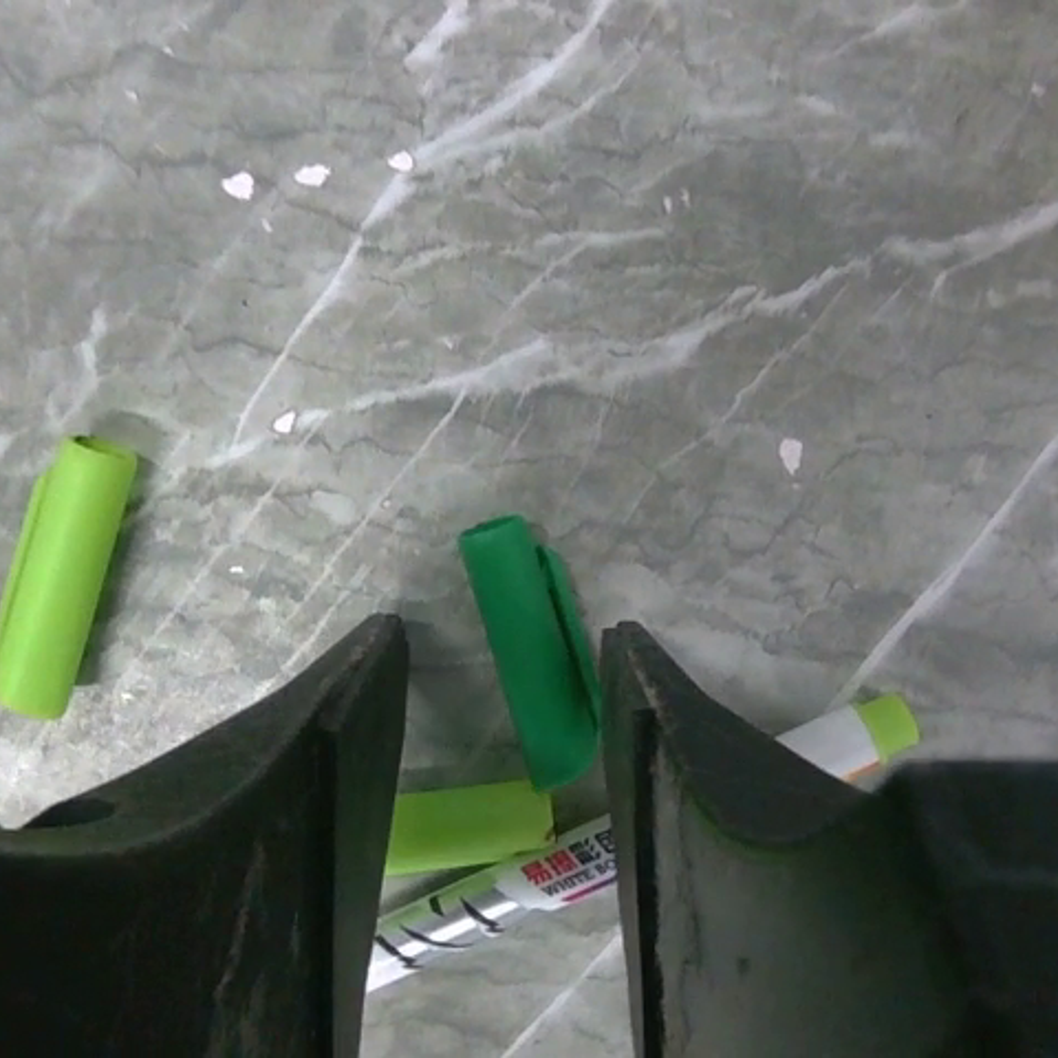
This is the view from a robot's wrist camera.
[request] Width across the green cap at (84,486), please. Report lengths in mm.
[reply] 14mm
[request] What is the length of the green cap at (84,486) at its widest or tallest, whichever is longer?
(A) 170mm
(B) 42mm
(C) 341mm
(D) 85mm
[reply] (B) 42mm
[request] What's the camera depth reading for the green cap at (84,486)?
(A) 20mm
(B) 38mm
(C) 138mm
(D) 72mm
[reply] (C) 138mm
